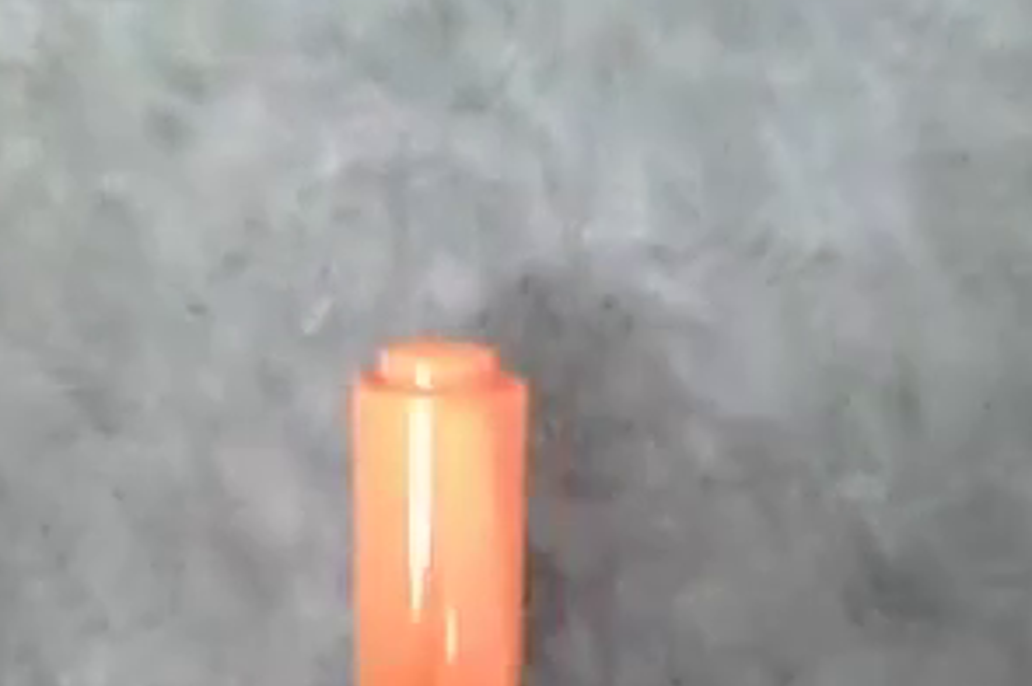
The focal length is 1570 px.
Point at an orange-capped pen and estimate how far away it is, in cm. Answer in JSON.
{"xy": [435, 607], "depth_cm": 10.7}
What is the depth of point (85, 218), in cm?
11.9
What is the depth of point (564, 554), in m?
0.13
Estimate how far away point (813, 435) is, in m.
0.13
